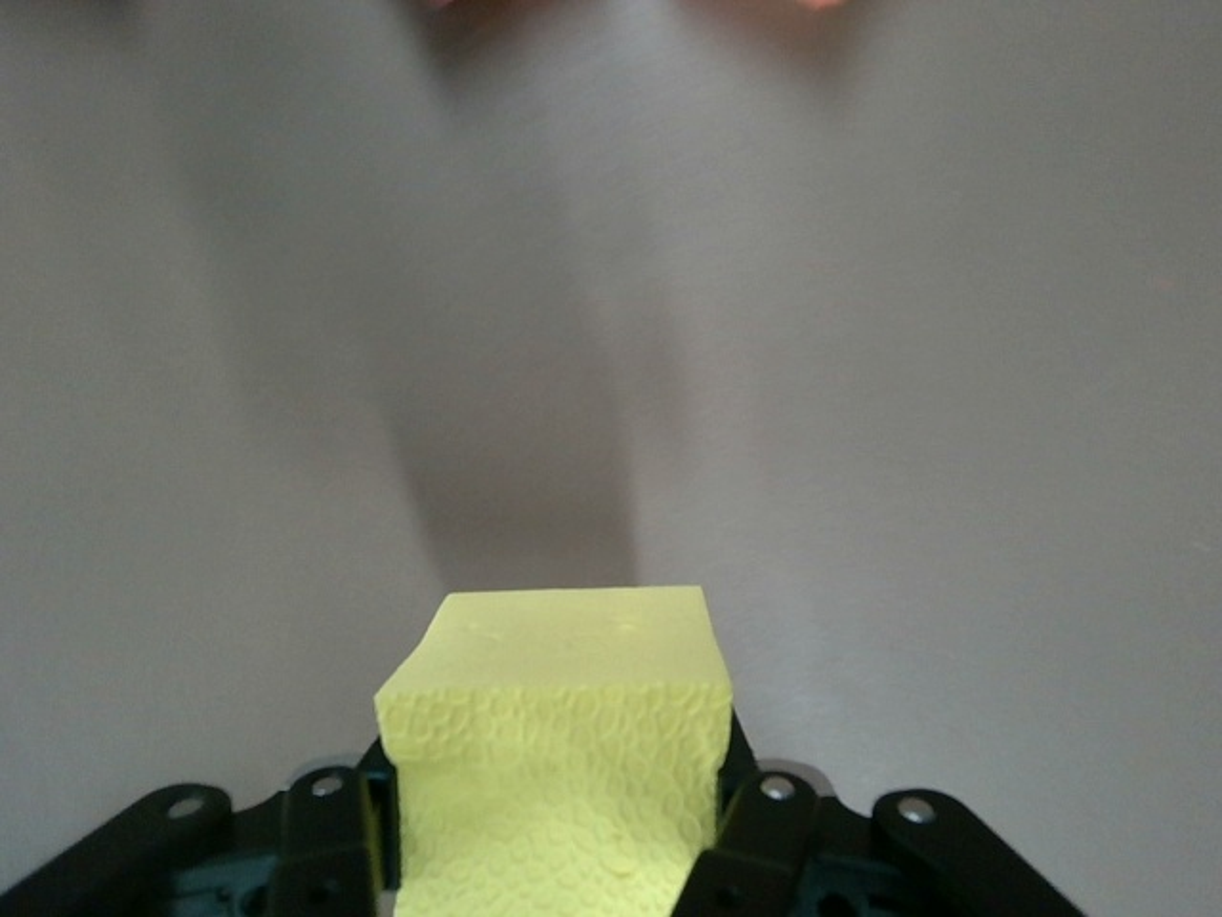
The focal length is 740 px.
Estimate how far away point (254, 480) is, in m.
0.250
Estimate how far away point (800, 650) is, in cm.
25.3
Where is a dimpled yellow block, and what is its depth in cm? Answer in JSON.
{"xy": [554, 721], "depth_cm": 12.4}
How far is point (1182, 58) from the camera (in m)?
0.227
